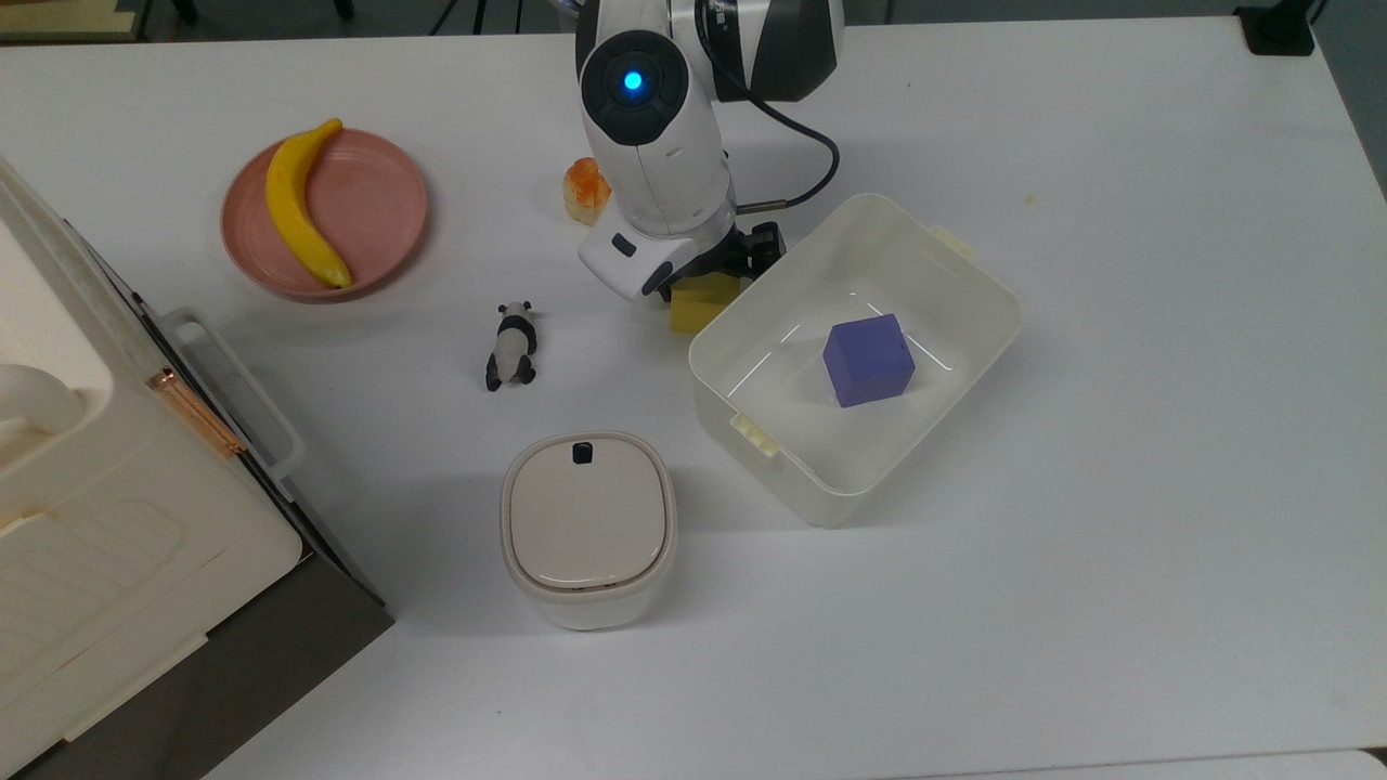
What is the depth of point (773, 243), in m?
0.827
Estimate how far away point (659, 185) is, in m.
0.641
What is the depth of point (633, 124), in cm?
60.0
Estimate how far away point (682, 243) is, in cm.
72.0
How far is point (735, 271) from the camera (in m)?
0.856
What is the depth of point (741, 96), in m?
0.690
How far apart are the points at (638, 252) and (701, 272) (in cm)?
8.9
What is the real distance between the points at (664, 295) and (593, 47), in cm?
29.8
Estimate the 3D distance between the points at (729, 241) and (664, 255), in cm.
8.9
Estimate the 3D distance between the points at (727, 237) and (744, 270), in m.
0.081
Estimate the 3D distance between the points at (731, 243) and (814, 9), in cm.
21.3
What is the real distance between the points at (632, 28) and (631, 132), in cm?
7.3
